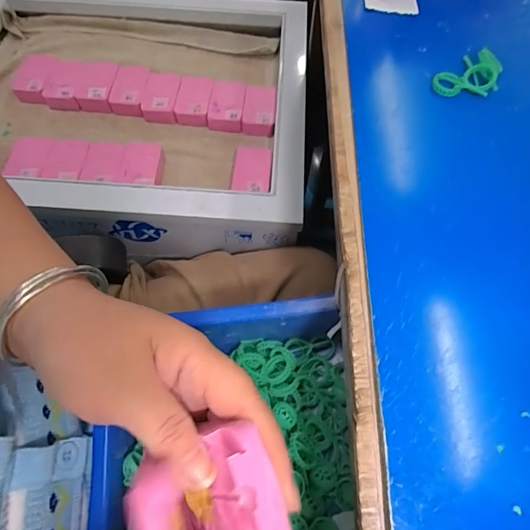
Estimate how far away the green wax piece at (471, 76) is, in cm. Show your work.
Opposite edges: (438, 95), (497, 58)
Physical size ≈ 5.5 cm
Size in pixels = √((497 − 438)² + (95 − 58)²) = 70 px
Focal length ≈ 390 px
Distance = focal length × physical size ÷ size in pixels = 390 × 5.5 ÷ 70 = 30.6 cm
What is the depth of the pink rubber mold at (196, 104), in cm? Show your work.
Opposite edges: (196, 76), (189, 125)
Physical size ≈ 6.9 cm
Size in pixels = √((196 − 189)² + (125 − 76)²) = 49 px
Distance = focal length × physical size ÷ size in pixels = 390 × 6.9 ÷ 49 = 54.9 cm
